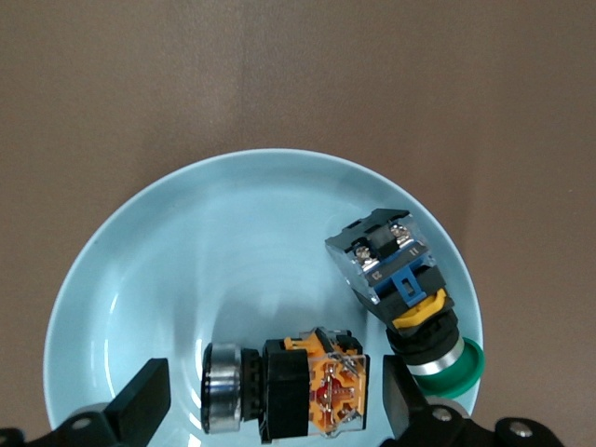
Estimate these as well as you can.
1. Does the spot at pixel (x=397, y=99) or the orange switch near (x=298, y=386) sit farther from the camera? Tell me briefly.
That's the spot at pixel (x=397, y=99).
2. What is the distance between the camera and the light-blue plate near (x=187, y=262)? Tell me briefly.
I'd say 6.3 in.
3. What's the depth of the green cap near (x=454, y=374) in this frame? Tell me briefly.
Maybe 5.9 in.
4. Guess how far the spot at pixel (x=432, y=386) is from the lens. Tell me briefly.
Close to 6.0 in.
5. What's the distance from my viewpoint to the spot at pixel (x=572, y=45)? Tell me briefly.
Close to 6.9 in.
